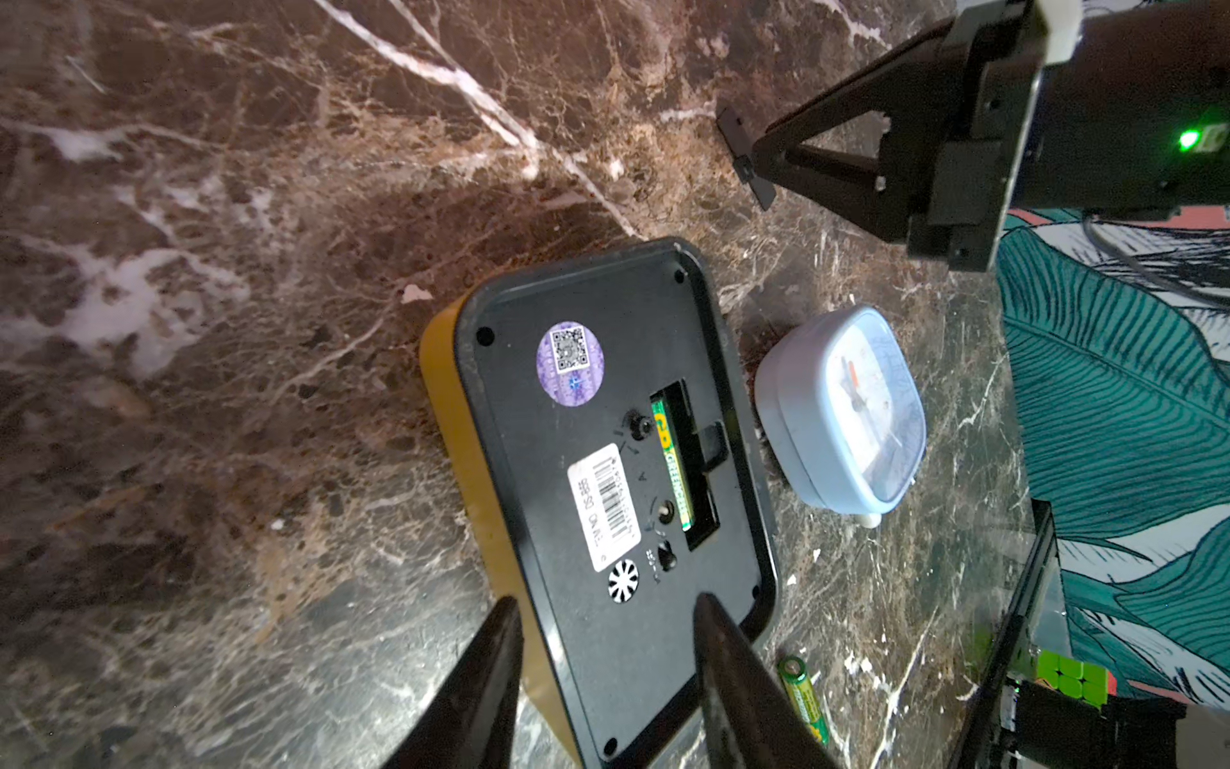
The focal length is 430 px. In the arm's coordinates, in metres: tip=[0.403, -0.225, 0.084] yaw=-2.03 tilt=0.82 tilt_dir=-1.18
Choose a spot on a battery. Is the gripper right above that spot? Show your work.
Battery: pixel (792, 668)
Spot straight below the gripper: (548, 583)
Gap right in the image ≈ 0.169 m
Gap up in the image ≈ -0.084 m
Image right, in the arm's axes = (cos(yaw), sin(yaw)) = (cos(-2.03), sin(-2.03)) = (-0.443, -0.896)
Image up, in the arm's axes = (-sin(yaw), cos(yaw)) = (0.896, -0.443)
Move = gap right · image right + gap up · image up = 0.169 · (-0.443, -0.896) + (-0.084) · (0.896, -0.443) = (-0.150, -0.114) m
New position = tip + move = (0.403, -0.225) + (-0.150, -0.114) = (0.253, -0.339) m
Length of the move = √((-0.150)² + (-0.114)²) = 0.188 m
Lined up (within 0.02 m)? 0.188 ≥ 0.02, so no
